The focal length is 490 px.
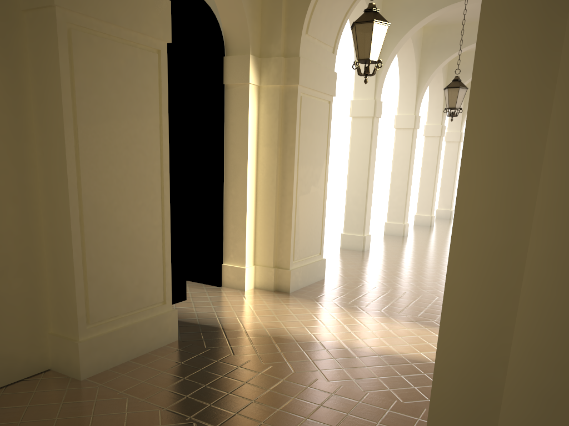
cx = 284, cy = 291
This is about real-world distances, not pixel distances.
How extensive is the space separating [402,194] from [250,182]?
9332 mm

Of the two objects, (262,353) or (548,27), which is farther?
(262,353)

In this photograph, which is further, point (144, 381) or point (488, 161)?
point (144, 381)

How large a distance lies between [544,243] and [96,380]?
4581 mm

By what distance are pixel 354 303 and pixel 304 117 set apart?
3352 mm

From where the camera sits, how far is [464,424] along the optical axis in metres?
3.20

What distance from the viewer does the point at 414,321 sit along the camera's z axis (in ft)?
24.9

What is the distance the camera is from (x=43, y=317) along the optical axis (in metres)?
5.19

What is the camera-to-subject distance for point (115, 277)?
5.37m

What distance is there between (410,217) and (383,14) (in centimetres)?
1217

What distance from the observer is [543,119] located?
2.64m

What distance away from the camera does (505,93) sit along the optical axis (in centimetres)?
271

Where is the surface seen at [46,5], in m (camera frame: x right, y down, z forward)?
(-2.10, -2.52, 4.30)

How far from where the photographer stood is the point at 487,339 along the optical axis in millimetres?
3022

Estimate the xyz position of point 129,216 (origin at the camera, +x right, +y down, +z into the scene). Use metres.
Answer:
(-1.73, -0.82, 5.41)

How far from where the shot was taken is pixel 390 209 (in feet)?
55.4

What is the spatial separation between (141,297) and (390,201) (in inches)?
500

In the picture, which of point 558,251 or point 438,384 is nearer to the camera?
point 558,251

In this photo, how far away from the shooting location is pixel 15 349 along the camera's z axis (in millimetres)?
4978

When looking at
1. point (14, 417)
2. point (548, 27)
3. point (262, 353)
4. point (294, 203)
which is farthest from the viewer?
point (294, 203)

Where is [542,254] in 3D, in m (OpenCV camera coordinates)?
(1.00, -0.14, 1.88)

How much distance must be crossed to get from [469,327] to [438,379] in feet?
1.38

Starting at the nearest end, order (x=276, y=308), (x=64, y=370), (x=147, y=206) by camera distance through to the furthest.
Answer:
(x=64, y=370), (x=147, y=206), (x=276, y=308)
